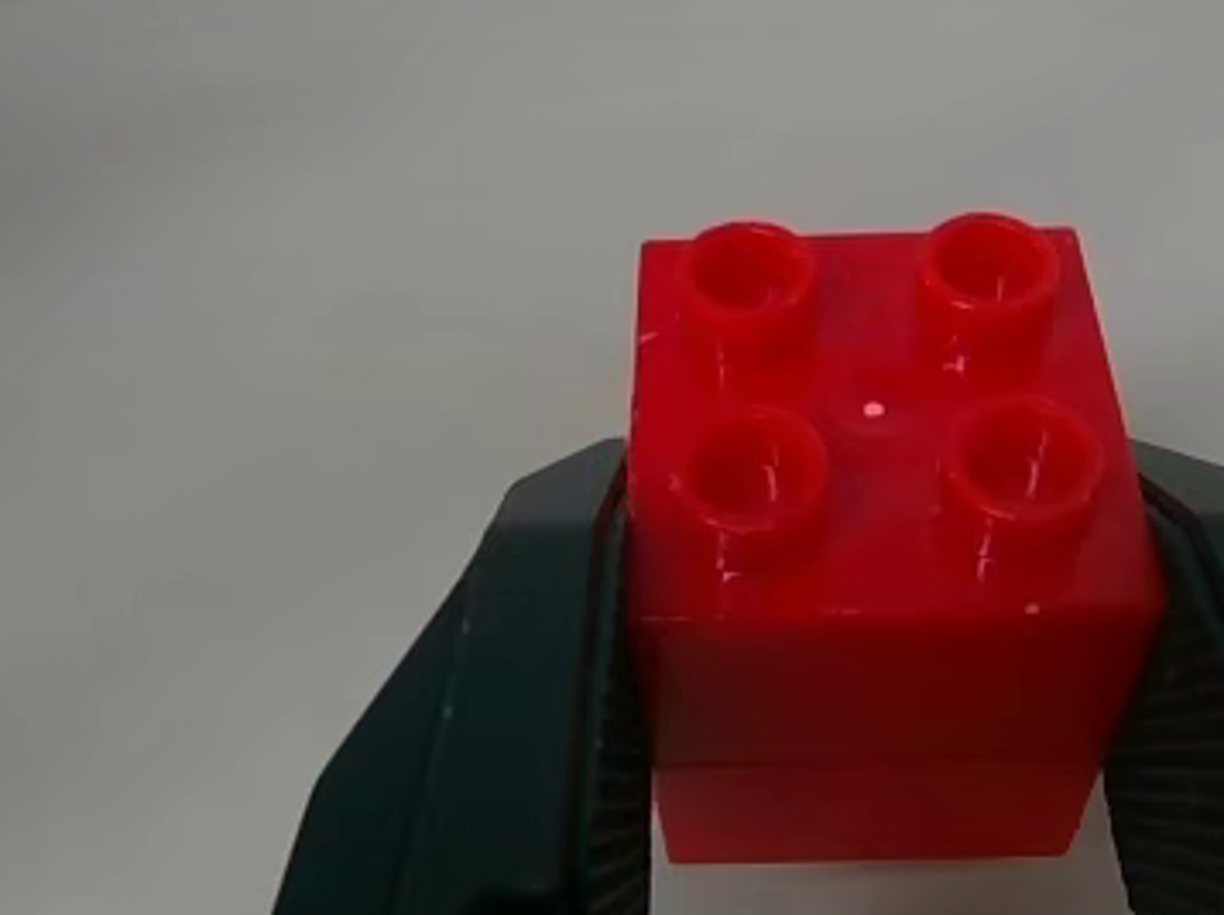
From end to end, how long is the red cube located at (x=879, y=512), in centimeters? Approximately 4.2 cm.
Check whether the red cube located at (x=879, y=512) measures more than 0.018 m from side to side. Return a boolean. True
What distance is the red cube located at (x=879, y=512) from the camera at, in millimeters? Approximately 78 mm.
